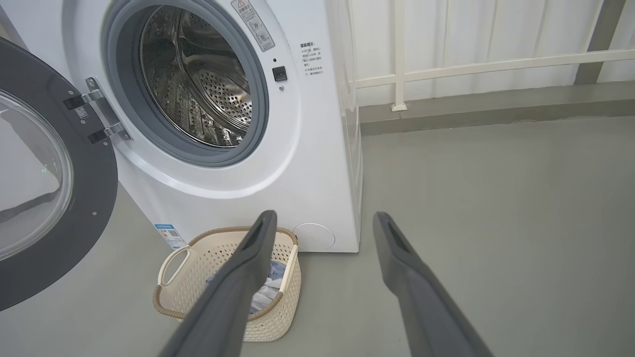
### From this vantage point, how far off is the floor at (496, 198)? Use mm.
693 mm

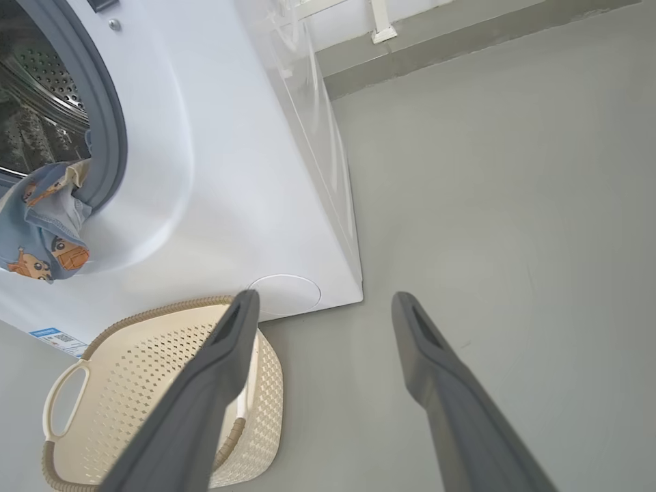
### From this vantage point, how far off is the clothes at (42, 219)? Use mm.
340 mm

